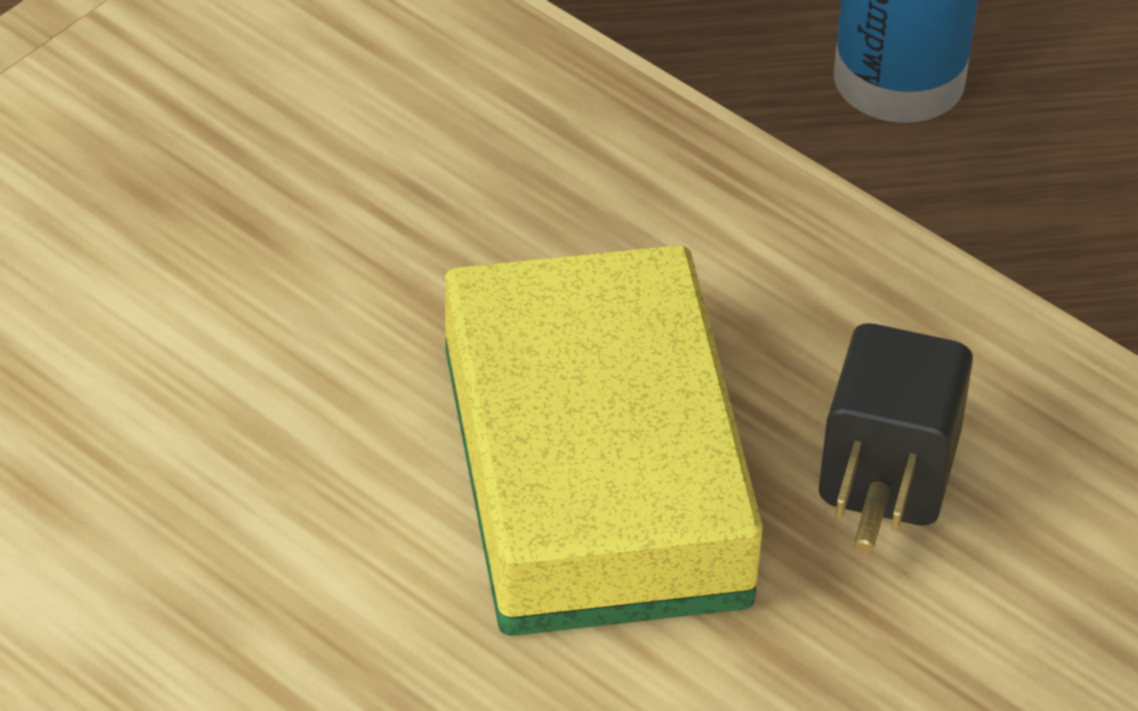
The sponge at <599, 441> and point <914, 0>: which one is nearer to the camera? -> the sponge at <599, 441>
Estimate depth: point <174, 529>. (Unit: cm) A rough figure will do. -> 82 centimetres
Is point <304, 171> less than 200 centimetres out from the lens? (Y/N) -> Y
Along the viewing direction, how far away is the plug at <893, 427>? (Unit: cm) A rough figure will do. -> 80 centimetres
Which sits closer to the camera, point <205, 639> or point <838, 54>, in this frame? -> point <205, 639>
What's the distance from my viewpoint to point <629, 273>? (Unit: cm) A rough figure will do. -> 83 centimetres
